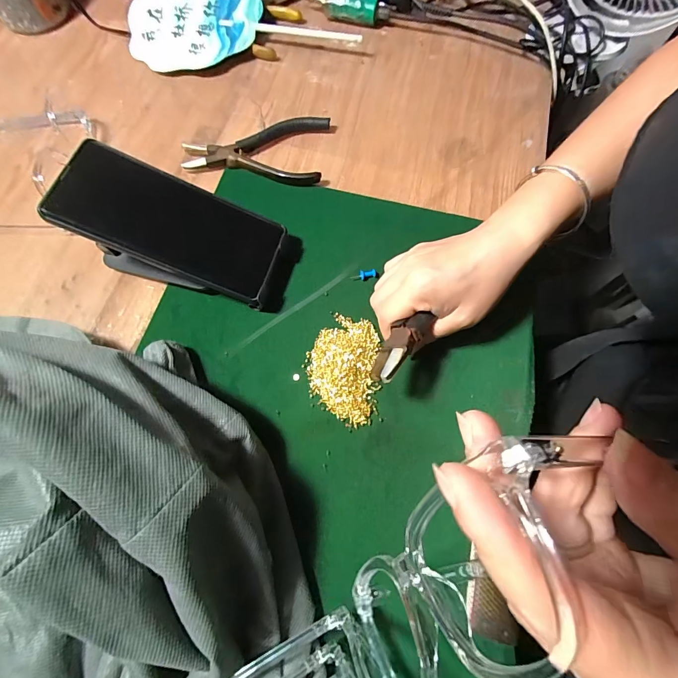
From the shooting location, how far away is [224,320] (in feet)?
1.005

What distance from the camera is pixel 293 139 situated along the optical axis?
375mm

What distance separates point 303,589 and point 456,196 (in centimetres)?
34.7

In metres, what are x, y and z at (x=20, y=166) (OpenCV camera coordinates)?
(-0.328, -0.178, 0.375)

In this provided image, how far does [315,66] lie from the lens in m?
0.423

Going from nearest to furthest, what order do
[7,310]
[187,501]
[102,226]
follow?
[187,501] → [102,226] → [7,310]

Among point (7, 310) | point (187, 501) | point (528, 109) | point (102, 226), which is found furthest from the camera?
point (528, 109)

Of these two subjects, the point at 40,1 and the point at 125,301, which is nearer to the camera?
the point at 125,301

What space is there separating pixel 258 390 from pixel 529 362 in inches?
8.47

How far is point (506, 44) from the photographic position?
16.26 inches

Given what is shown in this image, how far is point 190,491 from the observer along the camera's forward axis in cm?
17.6

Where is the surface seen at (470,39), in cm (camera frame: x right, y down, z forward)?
(15.3, -34.9, 42.4)

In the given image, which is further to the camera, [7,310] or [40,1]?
[40,1]

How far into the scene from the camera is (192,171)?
1.186ft

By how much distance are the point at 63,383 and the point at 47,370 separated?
1.6cm

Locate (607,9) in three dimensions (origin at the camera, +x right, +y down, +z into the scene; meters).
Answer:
(0.308, -0.378, 0.418)

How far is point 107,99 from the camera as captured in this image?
39.9cm

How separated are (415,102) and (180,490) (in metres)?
0.429

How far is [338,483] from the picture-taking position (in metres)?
0.261

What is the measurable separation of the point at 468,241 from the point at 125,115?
39.2 centimetres

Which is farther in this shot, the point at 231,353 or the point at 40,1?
the point at 40,1

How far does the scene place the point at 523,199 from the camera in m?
0.258

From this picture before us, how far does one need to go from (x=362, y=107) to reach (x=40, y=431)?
15.94 inches
